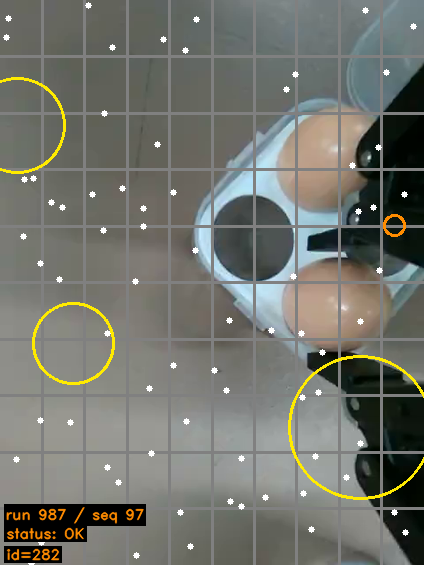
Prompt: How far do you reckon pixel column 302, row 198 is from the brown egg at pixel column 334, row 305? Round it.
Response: 5 cm

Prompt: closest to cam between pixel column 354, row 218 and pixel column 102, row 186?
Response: Pixel column 354, row 218

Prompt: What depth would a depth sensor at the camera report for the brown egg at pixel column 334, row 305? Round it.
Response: 13 cm

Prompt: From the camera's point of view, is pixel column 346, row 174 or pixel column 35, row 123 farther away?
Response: Pixel column 35, row 123

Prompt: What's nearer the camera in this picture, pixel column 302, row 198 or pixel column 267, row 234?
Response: Pixel column 302, row 198

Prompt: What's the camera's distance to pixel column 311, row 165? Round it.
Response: 14 cm

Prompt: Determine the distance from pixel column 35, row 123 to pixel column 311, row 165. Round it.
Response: 14 cm

